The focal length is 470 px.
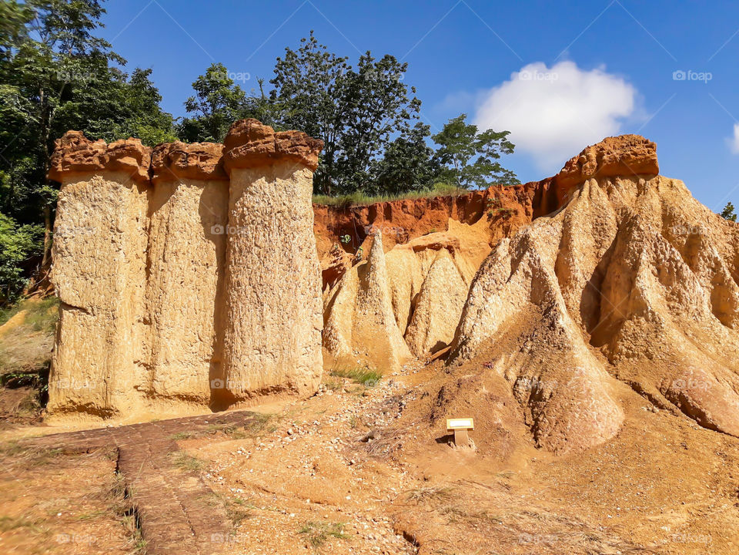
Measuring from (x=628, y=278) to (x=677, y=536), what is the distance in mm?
4604

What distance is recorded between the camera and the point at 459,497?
5117 millimetres

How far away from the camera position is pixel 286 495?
517 cm

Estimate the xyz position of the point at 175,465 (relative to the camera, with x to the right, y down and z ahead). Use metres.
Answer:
(-2.24, 2.18, 5.46)

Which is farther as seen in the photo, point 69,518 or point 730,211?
point 730,211

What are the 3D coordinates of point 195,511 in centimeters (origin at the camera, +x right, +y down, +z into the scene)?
(-162, 219, 441)

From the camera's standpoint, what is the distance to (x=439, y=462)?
5969 millimetres

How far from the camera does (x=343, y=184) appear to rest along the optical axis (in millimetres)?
27188

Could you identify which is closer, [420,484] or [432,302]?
[420,484]

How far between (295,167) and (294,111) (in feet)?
66.5

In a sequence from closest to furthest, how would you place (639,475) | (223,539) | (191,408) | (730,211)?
1. (223,539)
2. (639,475)
3. (191,408)
4. (730,211)

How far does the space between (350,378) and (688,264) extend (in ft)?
21.4

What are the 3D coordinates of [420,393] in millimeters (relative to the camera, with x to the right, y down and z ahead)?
(847, 1916, 7789)

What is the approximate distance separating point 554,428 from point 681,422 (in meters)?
1.60

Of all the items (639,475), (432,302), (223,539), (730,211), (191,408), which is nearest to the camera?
(223,539)

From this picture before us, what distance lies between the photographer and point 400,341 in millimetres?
11180

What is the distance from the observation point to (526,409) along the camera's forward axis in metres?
6.77

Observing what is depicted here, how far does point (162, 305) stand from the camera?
821 centimetres

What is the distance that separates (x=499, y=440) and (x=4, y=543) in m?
5.24

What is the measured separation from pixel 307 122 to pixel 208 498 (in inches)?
1015

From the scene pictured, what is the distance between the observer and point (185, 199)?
8.64 metres

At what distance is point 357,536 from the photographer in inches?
173

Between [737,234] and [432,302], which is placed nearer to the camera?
[737,234]
